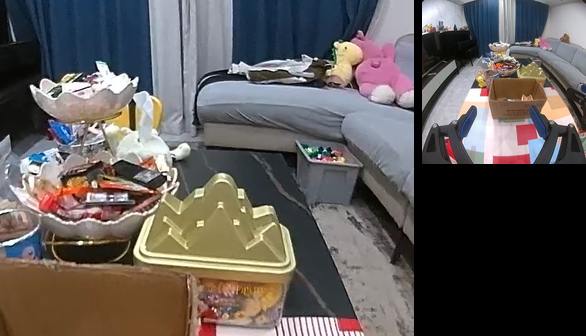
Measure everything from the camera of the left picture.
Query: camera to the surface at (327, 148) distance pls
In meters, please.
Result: 1.992m
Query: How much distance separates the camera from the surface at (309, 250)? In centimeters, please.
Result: 71.1cm
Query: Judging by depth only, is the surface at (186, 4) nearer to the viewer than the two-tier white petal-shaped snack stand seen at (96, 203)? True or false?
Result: false
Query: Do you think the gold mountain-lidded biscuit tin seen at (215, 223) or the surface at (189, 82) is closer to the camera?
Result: the gold mountain-lidded biscuit tin seen at (215, 223)
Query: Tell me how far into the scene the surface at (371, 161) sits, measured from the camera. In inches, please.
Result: 61.8in
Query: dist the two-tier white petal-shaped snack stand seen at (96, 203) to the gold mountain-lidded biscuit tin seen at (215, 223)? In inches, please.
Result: 8.5in
